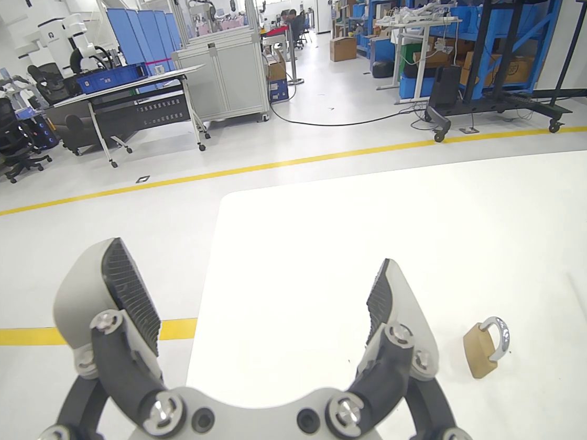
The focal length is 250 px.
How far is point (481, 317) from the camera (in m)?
0.274
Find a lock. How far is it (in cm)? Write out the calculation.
Position in the image: (482, 356)
Edge pixels: (480, 323), (495, 368)
Size in pixels = sqrt((495 - 480)^2 + (368 - 323)^2) = 47 px
Real size ≈ 4.3 cm
Distance from the camera = focal length * real size / size in pixels = 250 * 4.3 / 47 = 22.9 cm
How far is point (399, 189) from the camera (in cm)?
45.8
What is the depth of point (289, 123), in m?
2.757
